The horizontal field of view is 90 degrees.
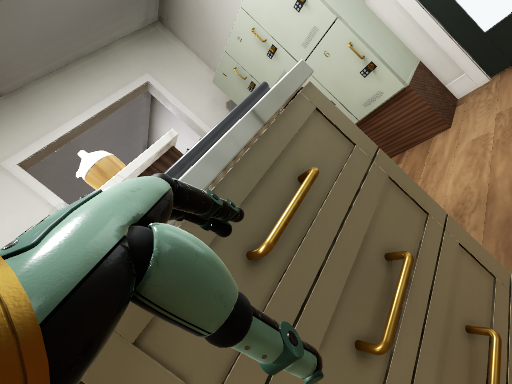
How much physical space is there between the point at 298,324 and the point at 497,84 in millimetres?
2102

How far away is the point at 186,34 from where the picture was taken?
2.781 meters

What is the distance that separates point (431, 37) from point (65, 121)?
9.200ft

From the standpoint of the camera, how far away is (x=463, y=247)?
1.600 ft

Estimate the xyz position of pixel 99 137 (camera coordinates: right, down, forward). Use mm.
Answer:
(-2189, -762, 3607)

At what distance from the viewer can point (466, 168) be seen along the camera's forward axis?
1.299 meters

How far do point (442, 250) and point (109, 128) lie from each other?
4.126 m

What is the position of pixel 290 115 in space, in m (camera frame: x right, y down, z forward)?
(0.055, -0.123, 0.413)

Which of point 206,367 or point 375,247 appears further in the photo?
point 375,247

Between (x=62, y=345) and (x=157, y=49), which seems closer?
(x=62, y=345)

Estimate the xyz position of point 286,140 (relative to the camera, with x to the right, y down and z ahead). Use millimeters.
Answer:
(46, -78, 393)

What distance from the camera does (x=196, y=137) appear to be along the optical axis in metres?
4.119

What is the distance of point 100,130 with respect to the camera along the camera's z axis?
3.501m

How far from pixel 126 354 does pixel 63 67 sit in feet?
9.380

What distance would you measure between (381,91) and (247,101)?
1.630 m

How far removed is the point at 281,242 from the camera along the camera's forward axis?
33.7 cm

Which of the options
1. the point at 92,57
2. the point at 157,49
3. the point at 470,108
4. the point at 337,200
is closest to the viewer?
the point at 337,200

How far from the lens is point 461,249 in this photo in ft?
1.599

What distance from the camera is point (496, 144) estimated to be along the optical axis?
4.097 ft

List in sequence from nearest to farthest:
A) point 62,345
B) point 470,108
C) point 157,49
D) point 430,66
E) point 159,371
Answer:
point 62,345 < point 159,371 < point 470,108 < point 430,66 < point 157,49

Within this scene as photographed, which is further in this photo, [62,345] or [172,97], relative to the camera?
[172,97]

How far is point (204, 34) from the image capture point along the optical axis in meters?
2.656

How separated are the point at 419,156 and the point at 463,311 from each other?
1.571 m
